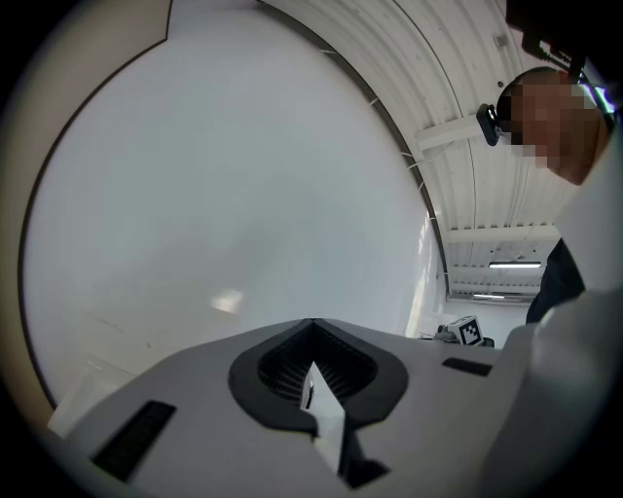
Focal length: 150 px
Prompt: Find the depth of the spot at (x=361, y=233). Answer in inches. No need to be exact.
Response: 26

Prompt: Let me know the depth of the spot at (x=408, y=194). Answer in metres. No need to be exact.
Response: 1.21

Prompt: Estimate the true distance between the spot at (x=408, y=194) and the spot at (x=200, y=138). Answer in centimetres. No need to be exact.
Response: 157

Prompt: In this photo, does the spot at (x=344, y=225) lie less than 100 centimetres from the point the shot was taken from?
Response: Yes.

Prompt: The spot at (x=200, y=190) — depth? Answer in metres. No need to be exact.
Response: 0.29

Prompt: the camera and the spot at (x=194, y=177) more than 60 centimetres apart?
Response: No.

